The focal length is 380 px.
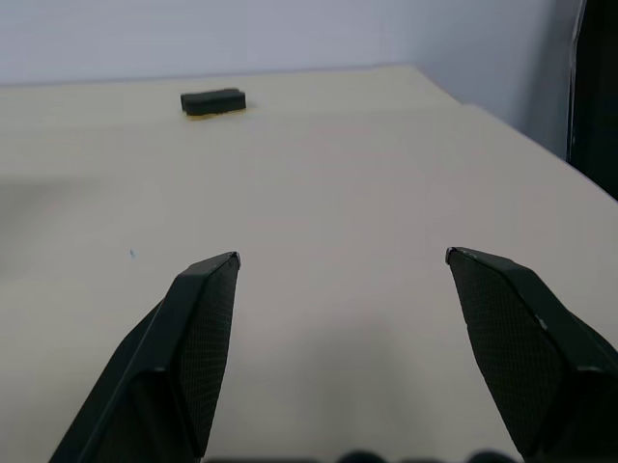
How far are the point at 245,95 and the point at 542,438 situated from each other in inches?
19.46

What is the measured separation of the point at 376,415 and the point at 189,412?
0.08 meters

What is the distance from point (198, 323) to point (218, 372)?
17 millimetres

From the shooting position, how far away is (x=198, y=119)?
0.43 m

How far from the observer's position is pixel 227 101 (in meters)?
0.44

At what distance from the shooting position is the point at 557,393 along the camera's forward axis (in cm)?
6.2

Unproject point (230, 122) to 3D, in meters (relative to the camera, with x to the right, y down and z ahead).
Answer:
(-0.082, -0.122, 0.423)

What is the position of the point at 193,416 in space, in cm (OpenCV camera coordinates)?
(-1.9, 3.2, 6.6)

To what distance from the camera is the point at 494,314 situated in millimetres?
79

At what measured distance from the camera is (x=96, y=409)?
0.184 feet

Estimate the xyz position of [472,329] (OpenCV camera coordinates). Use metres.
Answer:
(0.040, 0.023, 0.090)

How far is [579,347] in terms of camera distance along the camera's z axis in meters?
0.06

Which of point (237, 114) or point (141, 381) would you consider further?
point (237, 114)

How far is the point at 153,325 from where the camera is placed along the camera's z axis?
66 mm

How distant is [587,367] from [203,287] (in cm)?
6.6

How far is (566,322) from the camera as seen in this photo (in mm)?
65

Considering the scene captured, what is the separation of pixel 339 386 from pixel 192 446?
0.08m

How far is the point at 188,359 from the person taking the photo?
0.07m
